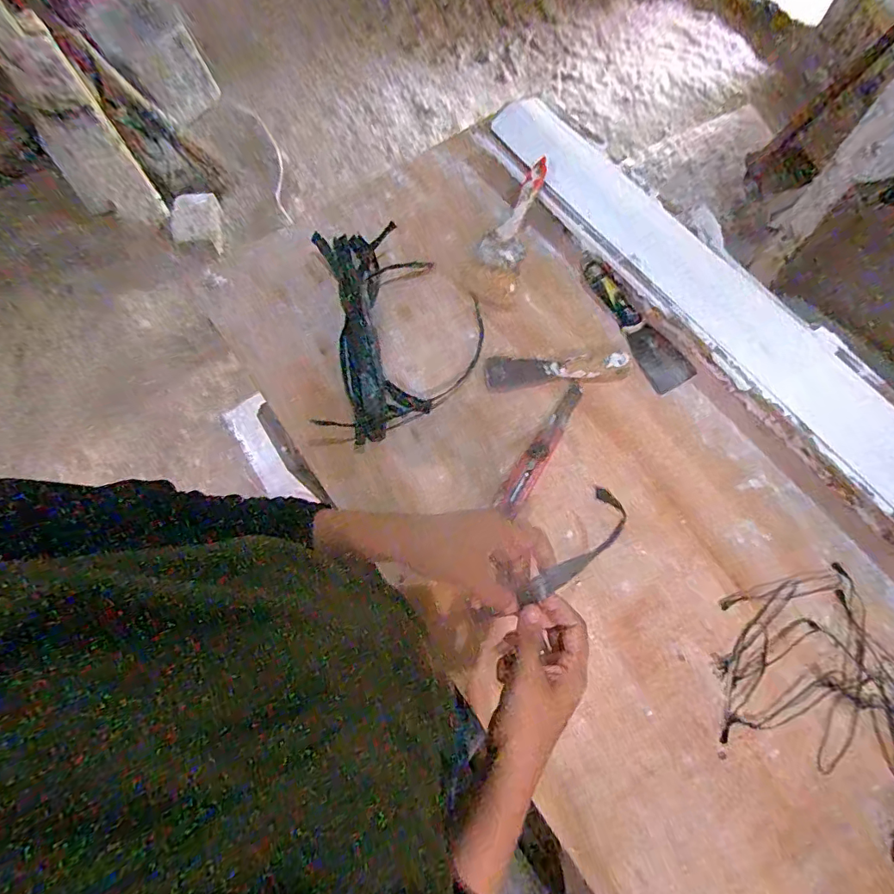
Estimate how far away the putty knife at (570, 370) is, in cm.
61.0
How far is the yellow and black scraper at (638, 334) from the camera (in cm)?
63.1
